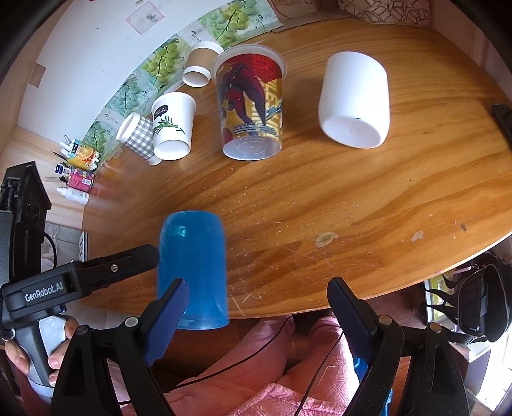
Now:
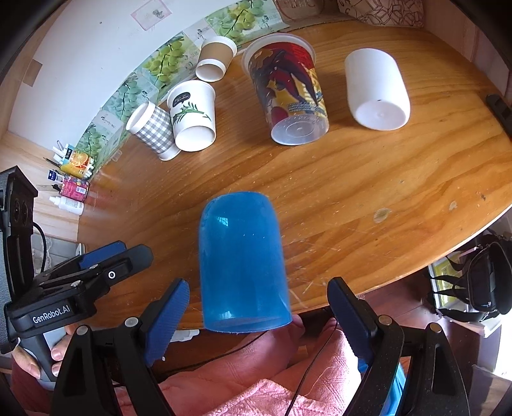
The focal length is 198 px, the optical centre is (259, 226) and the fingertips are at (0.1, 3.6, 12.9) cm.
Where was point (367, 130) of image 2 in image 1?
[334, 144]
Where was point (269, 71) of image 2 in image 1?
[225, 88]
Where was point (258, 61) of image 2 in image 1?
[219, 77]
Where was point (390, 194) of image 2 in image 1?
[339, 217]
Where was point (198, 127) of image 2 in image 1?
[172, 141]
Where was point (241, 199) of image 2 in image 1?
[192, 218]
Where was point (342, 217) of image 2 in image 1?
[284, 237]
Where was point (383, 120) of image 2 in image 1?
[356, 137]
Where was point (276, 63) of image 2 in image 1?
[232, 80]
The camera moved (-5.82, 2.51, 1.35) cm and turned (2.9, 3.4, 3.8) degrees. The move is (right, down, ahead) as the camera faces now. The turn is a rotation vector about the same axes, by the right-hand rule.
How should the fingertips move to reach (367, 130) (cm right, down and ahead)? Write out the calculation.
Same point in image 1: (334, 144)
Lens distortion: too large to triangulate
Estimated depth ~ 16.3 cm
Right of the camera ~ 11.1 cm
Down from the camera ~ -9.8 cm
From the fingertips = (right, down, depth) - fingertips = (11.1, -9.8, 16.3) - (0.1, 3.6, 12.9) = (11.0, -13.4, 3.4) cm
If I closed now, would that point be between the fingertips? no
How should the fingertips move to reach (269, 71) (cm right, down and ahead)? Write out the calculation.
Same point in image 1: (225, 88)
Lens distortion: too large to triangulate
Estimated depth ~ 14.2 cm
Right of the camera ~ 0.9 cm
Down from the camera ~ -14.4 cm
From the fingertips = (right, down, depth) - fingertips = (0.9, -14.4, 14.2) - (0.1, 3.6, 12.9) = (0.8, -18.0, 1.3) cm
If I closed now, would that point be between the fingertips? no
